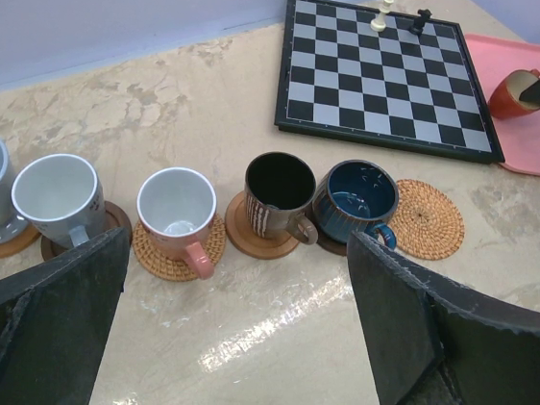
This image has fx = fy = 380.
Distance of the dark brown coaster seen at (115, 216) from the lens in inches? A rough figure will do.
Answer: 16 inches.
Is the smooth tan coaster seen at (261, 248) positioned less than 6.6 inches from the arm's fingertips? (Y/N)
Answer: N.
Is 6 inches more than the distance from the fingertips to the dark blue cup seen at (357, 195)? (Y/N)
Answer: N.
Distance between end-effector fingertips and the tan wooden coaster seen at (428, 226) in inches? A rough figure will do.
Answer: 14 inches.
